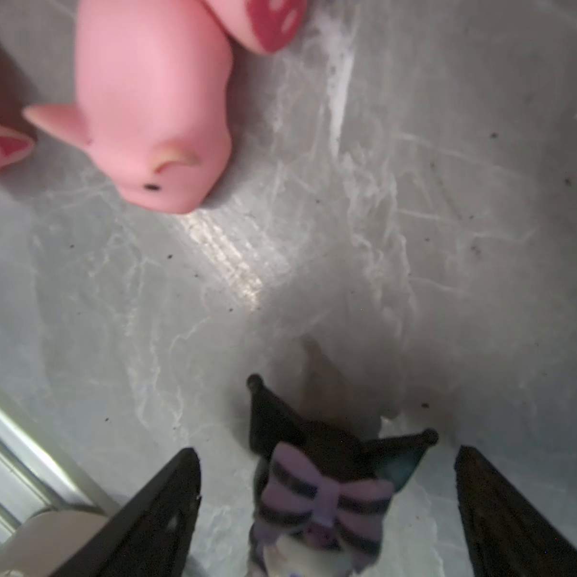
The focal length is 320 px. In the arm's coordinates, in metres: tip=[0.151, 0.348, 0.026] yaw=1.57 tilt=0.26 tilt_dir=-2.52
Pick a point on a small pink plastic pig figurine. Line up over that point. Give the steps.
Small pink plastic pig figurine: pixel (153, 49)
Spot straight below the gripper: (323, 464)
Error right in the picture ≈ -0.030 m
Error up in the picture ≈ 0.097 m
Picture right, in the arm's axes = (cos(yaw), sin(yaw)) = (cos(1.57), sin(1.57)) = (0.001, 1.000)
Picture up, in the arm's axes = (-sin(yaw), cos(yaw)) = (-1.000, 0.001)
Move = error right × picture right + error up × picture up = -0.030 × (0.001, 1.000) + 0.097 × (-1.000, 0.001) = (-0.097, -0.030) m
New position = tip + move = (0.151, 0.348) + (-0.097, -0.030) = (0.054, 0.318) m
Length of the move = √((-0.097)² + (-0.030)²) = 0.102 m
Lined up to begin with (within 0.02 m)? 0.102 ≥ 0.02, so no
